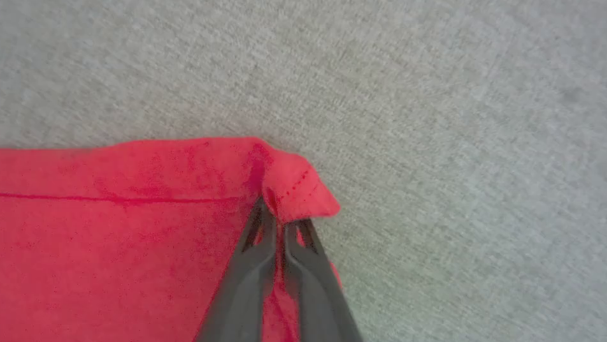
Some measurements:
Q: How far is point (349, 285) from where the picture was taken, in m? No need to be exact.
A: approximately 0.11 m
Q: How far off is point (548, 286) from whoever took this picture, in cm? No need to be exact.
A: approximately 12 cm
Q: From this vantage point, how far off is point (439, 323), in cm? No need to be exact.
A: approximately 11 cm
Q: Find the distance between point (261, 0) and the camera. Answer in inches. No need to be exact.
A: approximately 4 in
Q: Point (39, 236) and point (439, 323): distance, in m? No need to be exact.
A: approximately 0.15 m
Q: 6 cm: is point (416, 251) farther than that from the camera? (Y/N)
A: Y
